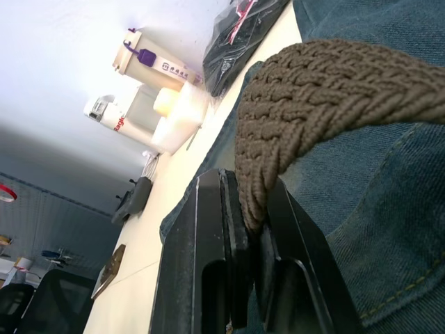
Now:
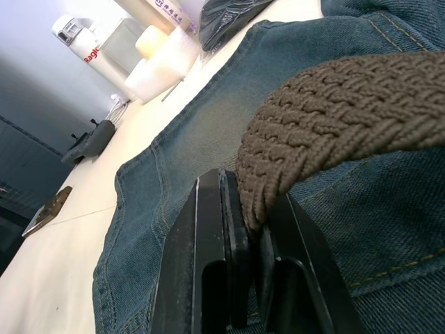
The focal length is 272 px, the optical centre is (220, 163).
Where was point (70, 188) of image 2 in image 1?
[124, 246]
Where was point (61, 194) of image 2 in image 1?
[117, 253]
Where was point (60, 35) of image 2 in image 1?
[91, 115]
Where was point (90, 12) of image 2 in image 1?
[110, 89]
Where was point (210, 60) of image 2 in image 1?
[220, 104]
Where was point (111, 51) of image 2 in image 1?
[135, 116]
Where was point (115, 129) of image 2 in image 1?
[152, 183]
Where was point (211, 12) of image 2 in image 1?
[210, 63]
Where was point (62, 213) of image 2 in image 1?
[121, 271]
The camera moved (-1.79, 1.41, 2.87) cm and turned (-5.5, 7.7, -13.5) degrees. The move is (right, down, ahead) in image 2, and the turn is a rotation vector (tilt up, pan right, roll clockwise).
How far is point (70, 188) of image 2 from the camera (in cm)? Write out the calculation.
Same point in image 1: (124, 246)
Lens distortion: small
Without the rotation = (124, 246) rotated by (5.5, -7.7, 13.5) degrees = (69, 193)
Shift in y = 193 - 188 = 5 px, too small to triangulate
Depth ≈ 63.2 cm
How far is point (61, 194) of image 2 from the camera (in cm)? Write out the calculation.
Same point in image 1: (117, 253)
Lens distortion: small
Without the rotation = (117, 253) rotated by (5.5, -7.7, 13.5) degrees = (60, 198)
Shift in y = 198 - 194 = 4 px, too small to triangulate
Depth ≈ 60.9 cm
